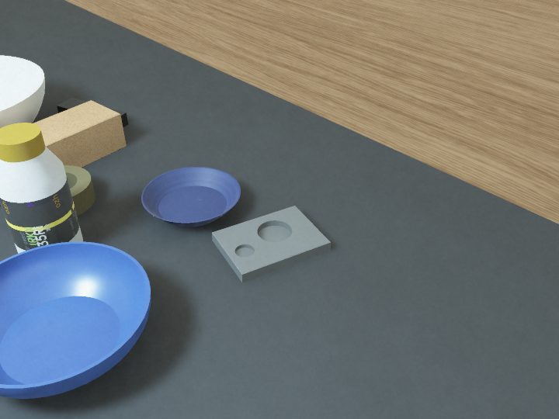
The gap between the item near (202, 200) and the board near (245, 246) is 0.01 meters.
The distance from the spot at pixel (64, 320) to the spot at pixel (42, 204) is 0.08 meters.
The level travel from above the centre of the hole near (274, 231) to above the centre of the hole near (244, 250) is 0.03 meters.
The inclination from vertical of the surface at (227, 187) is 44°.
